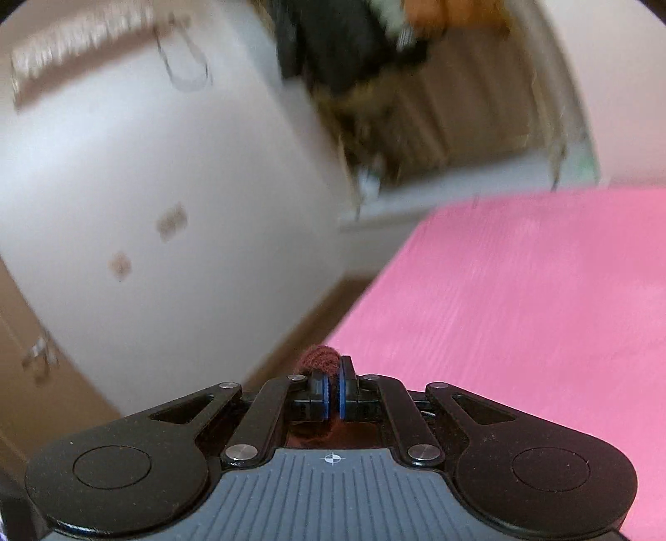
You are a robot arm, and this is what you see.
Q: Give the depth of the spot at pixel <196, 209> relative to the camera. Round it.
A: 168 centimetres
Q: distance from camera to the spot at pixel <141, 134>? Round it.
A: 141 centimetres
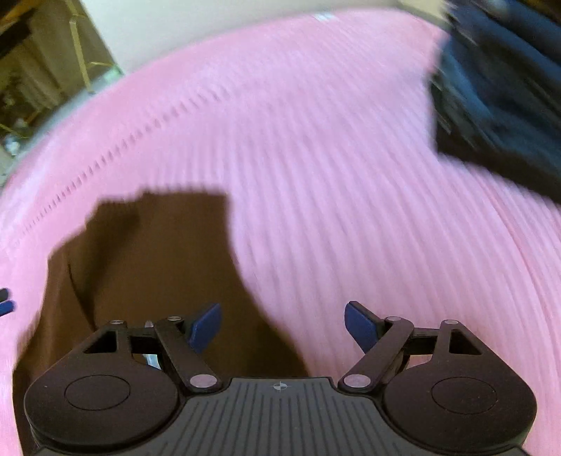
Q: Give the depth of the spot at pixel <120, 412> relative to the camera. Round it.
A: 4 centimetres
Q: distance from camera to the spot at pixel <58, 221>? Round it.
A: 36 centimetres
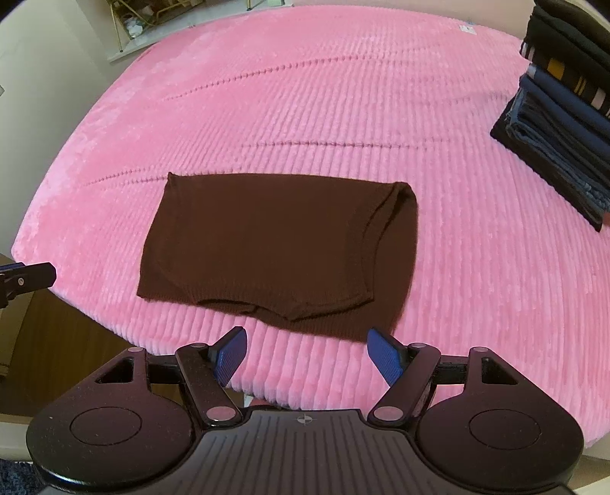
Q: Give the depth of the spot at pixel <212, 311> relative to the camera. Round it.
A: 42 centimetres
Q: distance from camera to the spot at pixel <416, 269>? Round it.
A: 40 centimetres
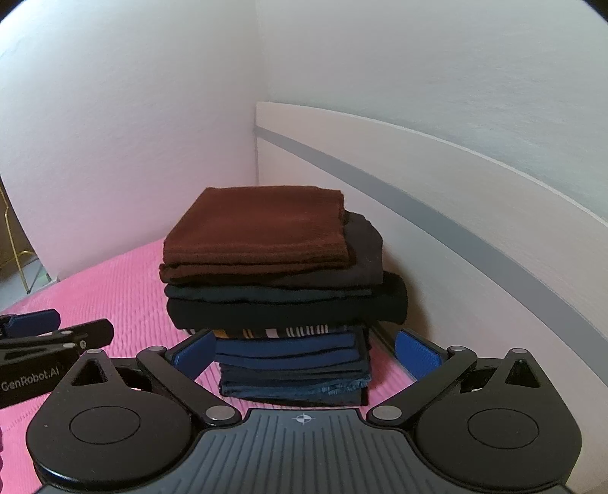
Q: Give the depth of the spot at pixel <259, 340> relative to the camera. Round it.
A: 46 centimetres
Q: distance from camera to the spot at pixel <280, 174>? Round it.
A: 102 centimetres
